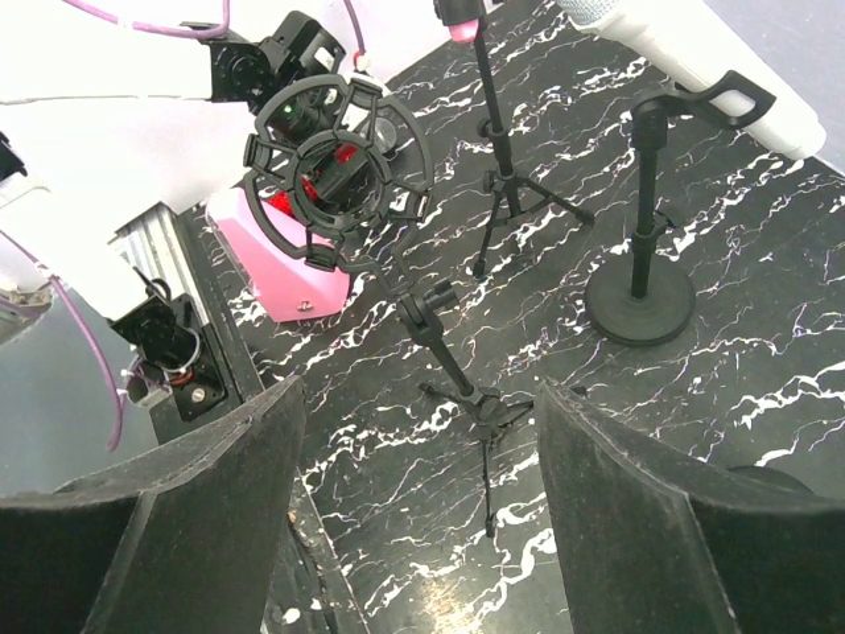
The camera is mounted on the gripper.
Query: State whether the white microphone appears left or right of the gripper.
A: right
B: left
Result: A
Query: Depth reading at the white microphone?
A: 10.4 inches
B: 19.2 inches
C: 5.6 inches
D: 3.0 inches
Result: A
